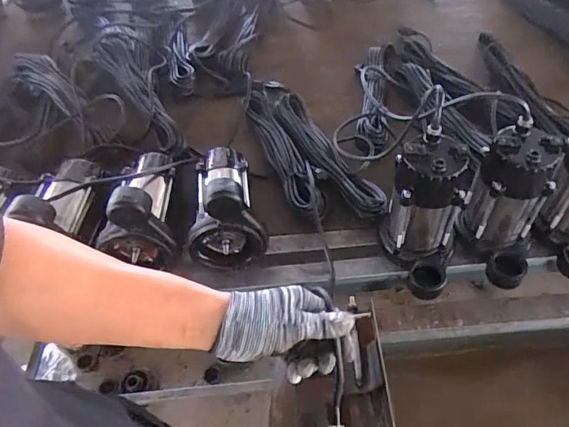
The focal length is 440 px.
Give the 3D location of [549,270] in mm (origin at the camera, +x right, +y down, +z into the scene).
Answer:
(434, 94, 688)

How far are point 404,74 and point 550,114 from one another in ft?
1.004

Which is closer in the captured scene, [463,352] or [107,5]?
[463,352]

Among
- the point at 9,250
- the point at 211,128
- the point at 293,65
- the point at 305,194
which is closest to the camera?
the point at 9,250

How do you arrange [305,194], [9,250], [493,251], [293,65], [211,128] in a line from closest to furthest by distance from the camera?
[9,250], [493,251], [305,194], [211,128], [293,65]

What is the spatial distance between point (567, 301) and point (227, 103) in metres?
0.737

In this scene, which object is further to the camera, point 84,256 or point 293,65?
point 293,65

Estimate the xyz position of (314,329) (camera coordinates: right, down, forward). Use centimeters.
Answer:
(3.1, 11.7, 43.9)

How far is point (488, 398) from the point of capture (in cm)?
69.9

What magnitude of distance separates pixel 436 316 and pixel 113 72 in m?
0.807

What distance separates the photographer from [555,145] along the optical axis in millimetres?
554

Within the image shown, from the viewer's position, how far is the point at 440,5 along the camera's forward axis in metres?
1.160

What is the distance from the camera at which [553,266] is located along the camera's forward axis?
68.3 cm

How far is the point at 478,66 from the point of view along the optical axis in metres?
1.000

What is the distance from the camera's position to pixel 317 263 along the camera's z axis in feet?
2.331

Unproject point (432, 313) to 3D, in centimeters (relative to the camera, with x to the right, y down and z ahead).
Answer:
(22.3, 15.0, 64.1)

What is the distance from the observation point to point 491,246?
0.671m

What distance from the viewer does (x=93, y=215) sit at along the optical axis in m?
0.790

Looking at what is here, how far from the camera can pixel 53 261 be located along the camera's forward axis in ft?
1.328

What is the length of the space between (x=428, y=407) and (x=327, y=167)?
44.1 centimetres

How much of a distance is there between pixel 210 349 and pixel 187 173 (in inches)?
16.08

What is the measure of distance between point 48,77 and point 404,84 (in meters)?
0.737

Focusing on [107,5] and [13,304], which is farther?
[107,5]
